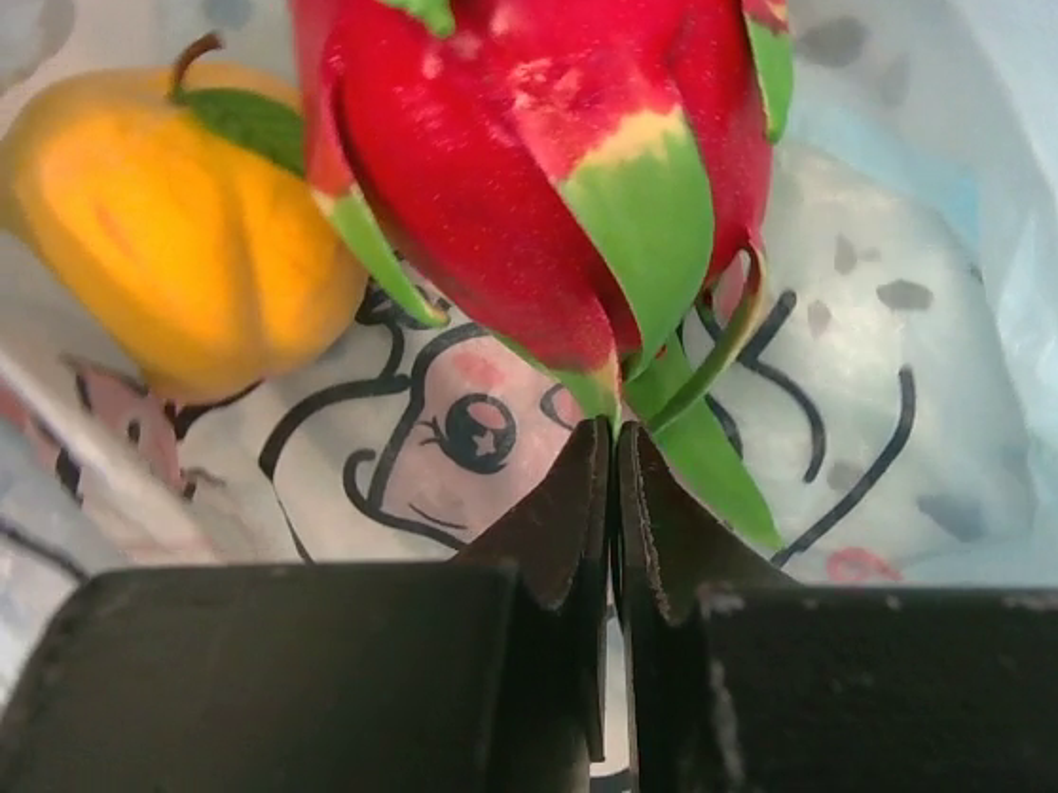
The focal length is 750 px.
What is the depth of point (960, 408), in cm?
19.7
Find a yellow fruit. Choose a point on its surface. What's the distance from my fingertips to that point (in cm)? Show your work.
Where the fingertips would meet: pixel (614, 439), depth ≈ 14.9 cm
Yellow fruit: pixel (200, 251), depth ≈ 15.0 cm
Forward = object depth − fingertip depth = 15.0 − 14.9 = 0.1 cm
Right of the fingertips ≈ -8.4 cm
Down from the fingertips ≈ -3.8 cm
Total distance = √(forward² + right² + down²) = √(0.1² + (-8.4)² + (-3.8)²) = 9.2 cm
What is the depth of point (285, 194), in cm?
15.6
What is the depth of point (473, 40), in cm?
10.8
